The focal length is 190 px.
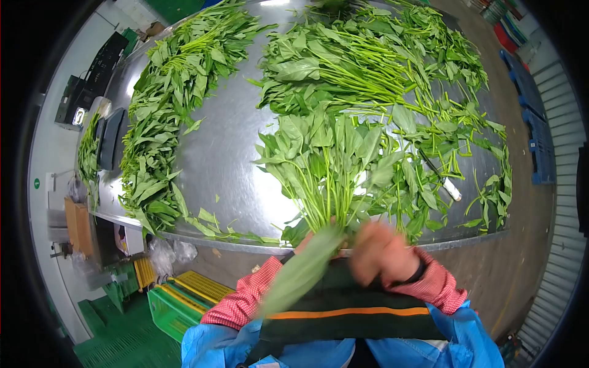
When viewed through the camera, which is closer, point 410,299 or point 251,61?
point 410,299

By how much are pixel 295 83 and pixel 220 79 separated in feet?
0.938

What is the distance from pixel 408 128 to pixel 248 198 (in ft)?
1.561

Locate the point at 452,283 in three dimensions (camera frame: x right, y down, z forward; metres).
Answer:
(0.259, 0.163, 0.228)

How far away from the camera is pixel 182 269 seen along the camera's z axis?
1.440 meters

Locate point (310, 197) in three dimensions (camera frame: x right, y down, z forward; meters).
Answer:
(0.008, 0.013, 0.400)

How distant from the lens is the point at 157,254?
1.410 meters

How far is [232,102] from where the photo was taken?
49.9 centimetres

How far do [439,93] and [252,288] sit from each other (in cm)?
76.1

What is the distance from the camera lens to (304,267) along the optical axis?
0.211 meters

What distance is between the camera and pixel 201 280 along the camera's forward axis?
125.5 centimetres

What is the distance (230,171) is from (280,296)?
389 mm

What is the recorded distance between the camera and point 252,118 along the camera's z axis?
49.1 centimetres

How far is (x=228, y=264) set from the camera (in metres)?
1.346

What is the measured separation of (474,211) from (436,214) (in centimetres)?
17.3

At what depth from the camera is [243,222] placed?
0.498 m

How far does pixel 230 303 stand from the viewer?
0.279 meters

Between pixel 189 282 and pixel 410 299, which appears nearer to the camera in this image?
pixel 410 299

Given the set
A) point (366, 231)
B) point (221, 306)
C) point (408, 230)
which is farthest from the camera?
point (408, 230)

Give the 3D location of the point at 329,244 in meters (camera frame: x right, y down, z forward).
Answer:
(0.028, 0.063, 0.217)

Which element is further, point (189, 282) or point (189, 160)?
point (189, 282)

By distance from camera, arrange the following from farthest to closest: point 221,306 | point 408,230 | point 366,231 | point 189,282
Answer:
point 189,282 > point 408,230 > point 221,306 > point 366,231

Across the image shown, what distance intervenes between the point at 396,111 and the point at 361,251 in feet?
1.365
